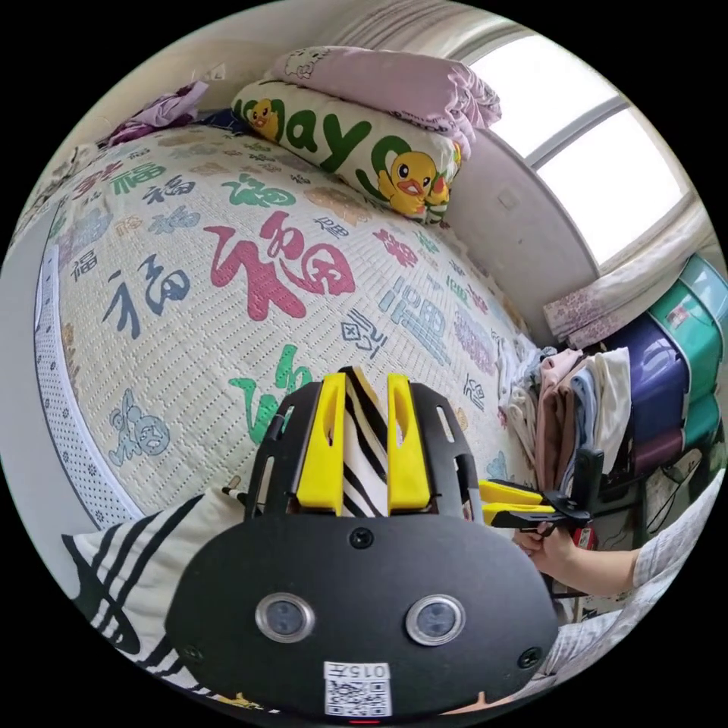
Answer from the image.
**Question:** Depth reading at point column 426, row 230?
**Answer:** Maybe 71.7 centimeters.

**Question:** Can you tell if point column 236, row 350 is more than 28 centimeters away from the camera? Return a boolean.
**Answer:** false

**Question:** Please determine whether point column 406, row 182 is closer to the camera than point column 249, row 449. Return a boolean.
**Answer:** false

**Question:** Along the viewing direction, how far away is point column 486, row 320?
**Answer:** About 61.6 centimeters from the camera.

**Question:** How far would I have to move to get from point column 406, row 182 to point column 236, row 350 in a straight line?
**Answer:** Roughly 64.1 centimeters.

